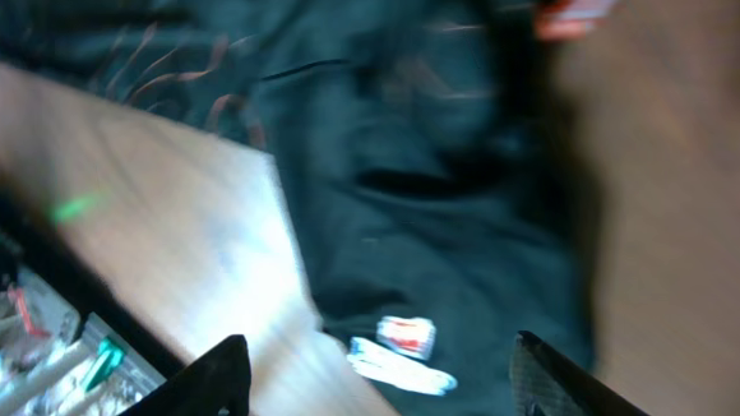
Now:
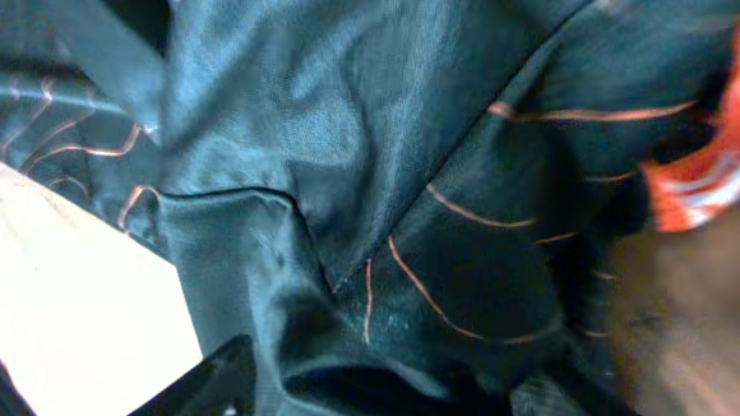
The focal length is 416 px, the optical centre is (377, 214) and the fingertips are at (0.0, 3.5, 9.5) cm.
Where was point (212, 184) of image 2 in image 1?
[295, 65]
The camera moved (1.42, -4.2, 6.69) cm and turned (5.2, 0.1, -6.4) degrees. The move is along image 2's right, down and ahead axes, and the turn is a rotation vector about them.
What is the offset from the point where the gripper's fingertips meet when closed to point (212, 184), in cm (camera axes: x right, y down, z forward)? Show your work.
In image 1: (295, 65)
Lens distortion: small
Corrected for the turn = (295, 65) rotated by (-5.2, -0.1, 6.4) degrees = (311, 98)
Parallax in x = 311 - 212 = 99 px
Pixels from centre = 311 - 377 = -66 px
Depth = (focal length * move right - pixels from centre * move ahead) / parallax = (416 * 1.42 - (-66) * 6.69) / 99 = (590.72 - (-441.54)) / 99 = 1032.26 / 99 = 10.4 cm
Right of the camera = (x - centre x) * depth / focal length = (212 - 377) * 10.4 / 416 = -4.1 cm
Down from the camera = (y - centre y) * depth / focal length = (184 - 214) * 10.4 / 416 = -0.8 cm
From the fingertips = (right, down, depth) - fingertips = (-4.1, -0.8, 10.4) - (0.0, 3.5, 9.5) = (-4.1, -4.3, 0.9) cm
Between the fingers? no
